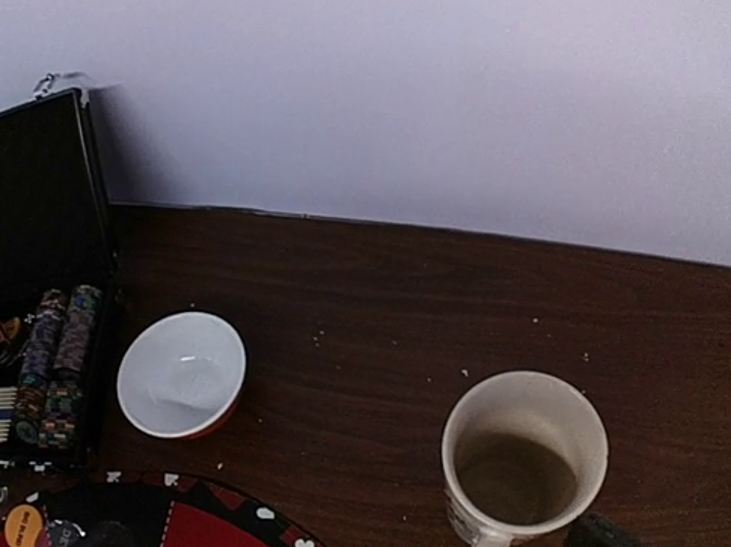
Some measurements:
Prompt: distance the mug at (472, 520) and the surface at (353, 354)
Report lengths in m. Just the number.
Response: 0.227

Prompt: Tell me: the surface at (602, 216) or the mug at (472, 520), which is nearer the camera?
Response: mug at (472, 520)

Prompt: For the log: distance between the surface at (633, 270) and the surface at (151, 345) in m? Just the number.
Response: 0.474

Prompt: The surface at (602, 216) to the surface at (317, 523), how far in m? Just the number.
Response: 0.387

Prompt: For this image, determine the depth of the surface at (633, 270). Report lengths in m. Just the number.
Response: 0.480

